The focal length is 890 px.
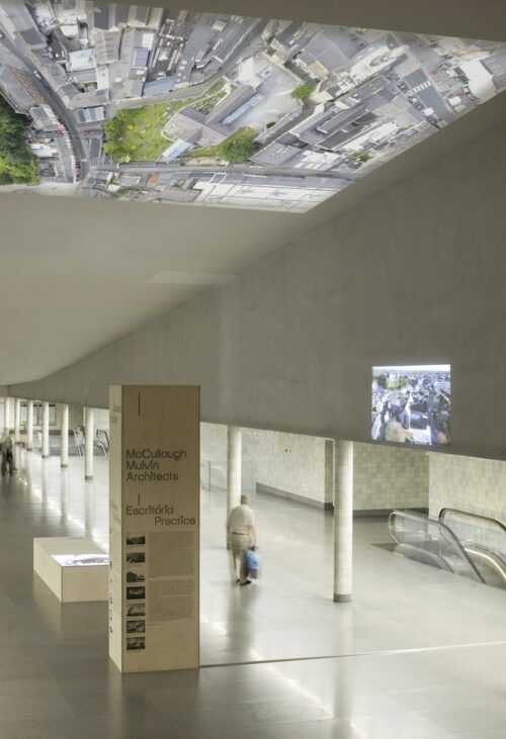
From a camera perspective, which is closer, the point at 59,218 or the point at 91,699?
the point at 91,699

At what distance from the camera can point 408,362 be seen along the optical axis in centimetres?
1121

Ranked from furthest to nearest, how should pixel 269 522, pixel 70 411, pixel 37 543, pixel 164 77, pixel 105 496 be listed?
1. pixel 70 411
2. pixel 105 496
3. pixel 269 522
4. pixel 37 543
5. pixel 164 77

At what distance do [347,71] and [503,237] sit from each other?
2.71 m

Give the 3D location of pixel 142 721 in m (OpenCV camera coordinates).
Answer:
(-1.17, 3.72, 9.38)

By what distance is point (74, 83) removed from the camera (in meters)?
7.86

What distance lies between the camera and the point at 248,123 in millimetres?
8883

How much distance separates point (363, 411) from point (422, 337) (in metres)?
2.00

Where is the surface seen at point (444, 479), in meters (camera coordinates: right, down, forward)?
(5.43, 3.12, 25.09)

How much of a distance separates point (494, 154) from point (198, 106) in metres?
3.21

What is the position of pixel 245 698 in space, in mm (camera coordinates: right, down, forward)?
(-88, 3803, 10250)

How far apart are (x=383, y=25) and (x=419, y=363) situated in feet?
18.7

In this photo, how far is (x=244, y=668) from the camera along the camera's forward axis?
11.5 meters

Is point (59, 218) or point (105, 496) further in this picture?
point (105, 496)

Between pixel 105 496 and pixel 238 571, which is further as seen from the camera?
pixel 105 496

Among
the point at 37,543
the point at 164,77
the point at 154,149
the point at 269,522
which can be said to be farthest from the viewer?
the point at 269,522

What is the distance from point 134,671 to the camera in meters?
11.3

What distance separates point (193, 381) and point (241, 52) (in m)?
13.1

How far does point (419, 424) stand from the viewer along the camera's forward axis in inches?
422

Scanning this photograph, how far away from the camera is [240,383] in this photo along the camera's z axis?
56.5 feet

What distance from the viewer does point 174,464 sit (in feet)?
37.9

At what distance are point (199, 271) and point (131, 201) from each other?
5.08m

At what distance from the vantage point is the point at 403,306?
11.4 m
